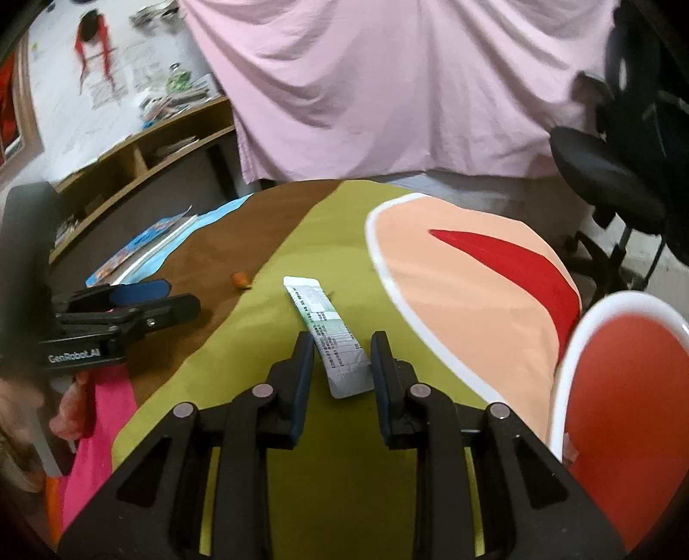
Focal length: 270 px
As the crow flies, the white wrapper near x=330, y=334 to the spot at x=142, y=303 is 113 mm.
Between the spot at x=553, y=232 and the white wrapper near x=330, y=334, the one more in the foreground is the white wrapper near x=330, y=334.
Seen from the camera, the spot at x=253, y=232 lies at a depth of 250 mm.
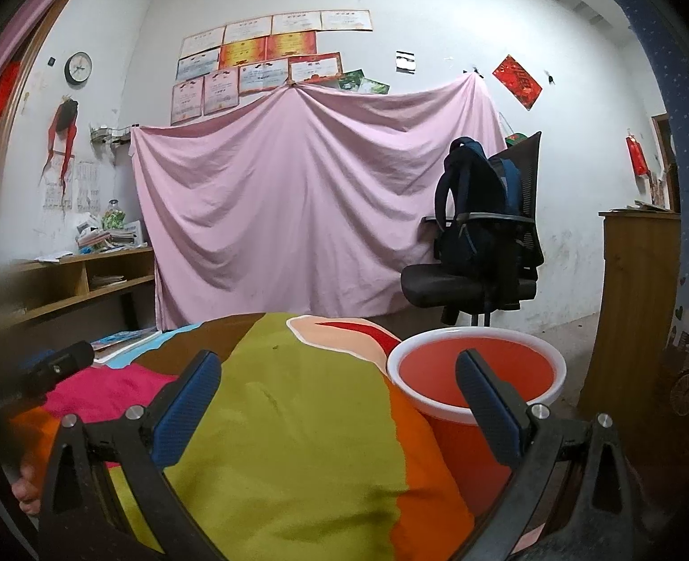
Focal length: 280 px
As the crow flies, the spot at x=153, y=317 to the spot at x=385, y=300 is 1235 mm.
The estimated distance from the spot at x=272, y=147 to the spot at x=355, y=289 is 759 mm.
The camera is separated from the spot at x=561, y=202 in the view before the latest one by 708 mm.
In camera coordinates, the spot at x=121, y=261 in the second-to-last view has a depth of 287 mm.
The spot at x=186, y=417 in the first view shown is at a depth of 61 mm.
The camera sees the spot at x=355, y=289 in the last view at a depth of 1236 mm.
